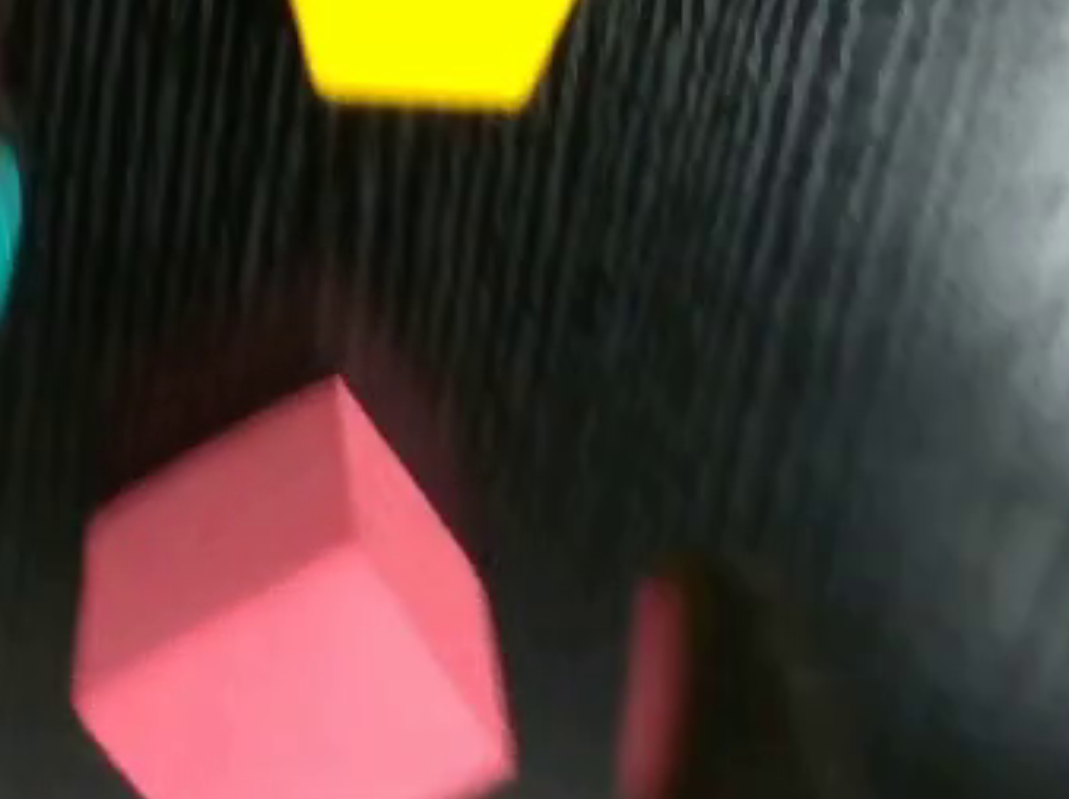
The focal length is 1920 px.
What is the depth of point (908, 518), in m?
0.23
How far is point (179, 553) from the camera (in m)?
0.22
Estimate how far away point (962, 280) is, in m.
0.22
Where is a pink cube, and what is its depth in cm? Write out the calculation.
Pixel: (290, 676)
Endpoints: (107, 751), (465, 553)
Apparent size = sqrt((465 - 107)^2 + (751 - 553)^2) = 409 px
Actual size: about 4.8 cm
Depth = focal length * actual size / apparent size = 1920 * 4.8 / 409 = 22.5 cm
